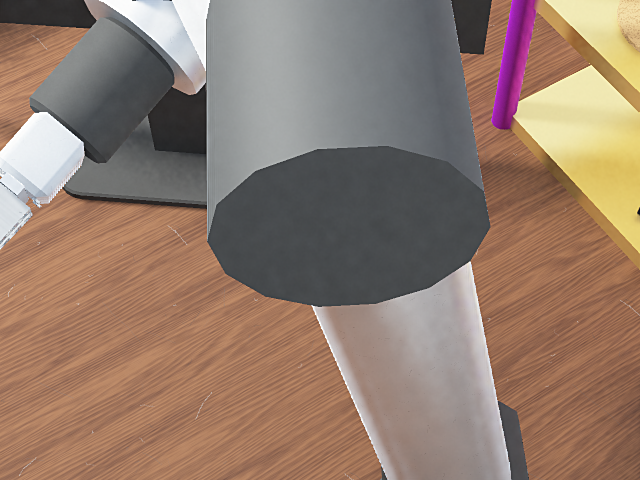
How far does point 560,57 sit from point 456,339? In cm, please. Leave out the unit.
65.6
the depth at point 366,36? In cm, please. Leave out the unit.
38.5
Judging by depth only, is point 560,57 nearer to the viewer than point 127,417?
No.
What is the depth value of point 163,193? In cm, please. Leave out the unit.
101.5
